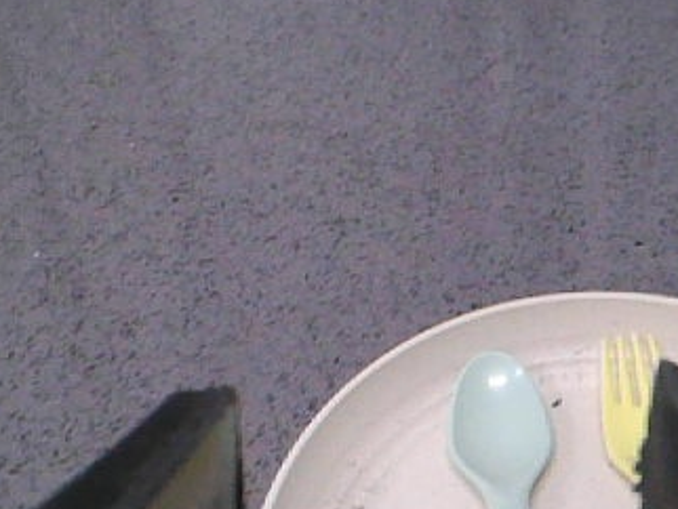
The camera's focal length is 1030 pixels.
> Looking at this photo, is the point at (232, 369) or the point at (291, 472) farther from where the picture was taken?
Comparing how far the point at (232, 369) and the point at (291, 472) are from the camera, the farther is the point at (232, 369).
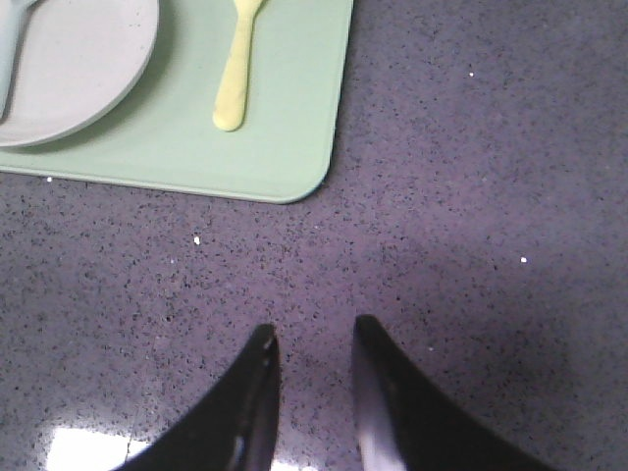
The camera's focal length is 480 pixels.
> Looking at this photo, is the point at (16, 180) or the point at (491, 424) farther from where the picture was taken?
Comparing how far the point at (16, 180) and the point at (491, 424) are from the camera, the farther is the point at (16, 180).
